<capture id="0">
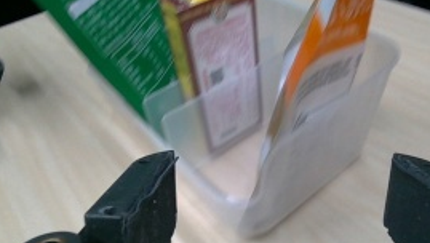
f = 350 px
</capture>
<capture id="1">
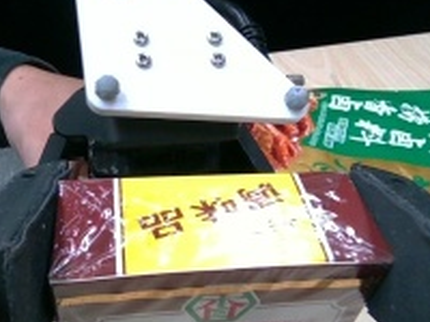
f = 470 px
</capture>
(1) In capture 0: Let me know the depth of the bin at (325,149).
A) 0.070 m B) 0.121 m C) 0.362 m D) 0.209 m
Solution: D
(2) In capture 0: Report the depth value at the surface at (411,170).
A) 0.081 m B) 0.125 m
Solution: A
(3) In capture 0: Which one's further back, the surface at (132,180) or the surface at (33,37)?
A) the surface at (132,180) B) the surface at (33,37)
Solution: B
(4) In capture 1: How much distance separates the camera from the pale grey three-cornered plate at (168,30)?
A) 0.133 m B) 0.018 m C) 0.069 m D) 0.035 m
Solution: A
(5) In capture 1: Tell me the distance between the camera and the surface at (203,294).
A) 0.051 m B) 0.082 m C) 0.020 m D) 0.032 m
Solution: B
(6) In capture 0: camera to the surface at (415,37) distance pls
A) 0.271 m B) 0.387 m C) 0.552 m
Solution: B
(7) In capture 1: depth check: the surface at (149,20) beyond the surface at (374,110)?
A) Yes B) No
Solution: B
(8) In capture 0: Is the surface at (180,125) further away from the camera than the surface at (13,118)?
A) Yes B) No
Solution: B
